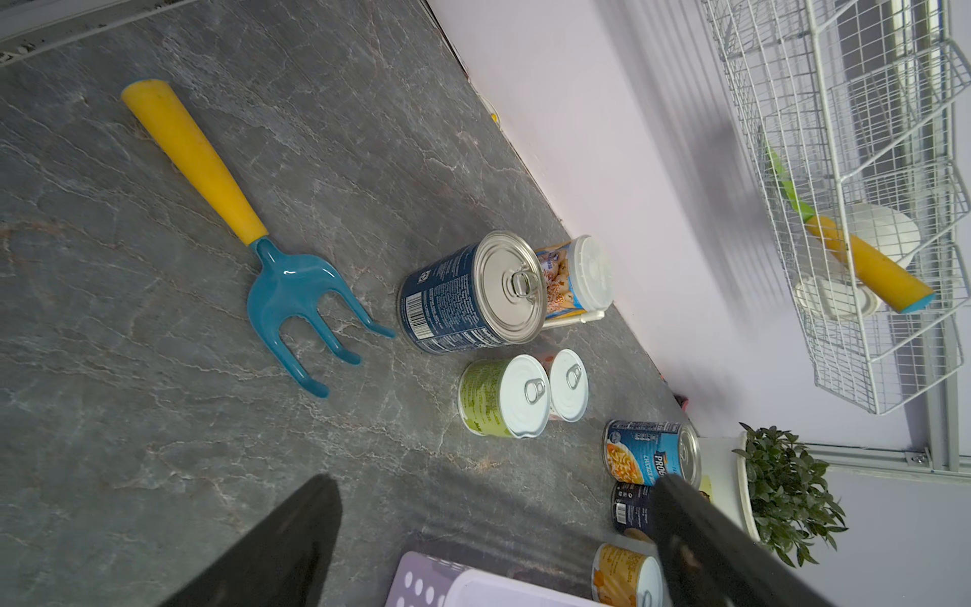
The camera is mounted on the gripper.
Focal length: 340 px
Sideways adjustment for the blue garden fork at (295, 279)?
Options: left 144 mm | right 144 mm
left 144 mm
how much do we shift the wrist sideways to center the fingers on the yellow handle at (149, 97)
Options: left 202 mm | right 202 mm
left 202 mm
For alignment with the green can at (503, 388), what lateral step should the arm take? Measure in millimetres.
Right 13 mm
L/R offset to the dark-blue can at (473, 300) from the tips? Measure in millimetres.
Left 11 mm
How far does the blue garden fork at (295, 279) lie from the point of view of this shot?
Options: 1631 mm | 875 mm | 252 mm | 469 mm
252 mm
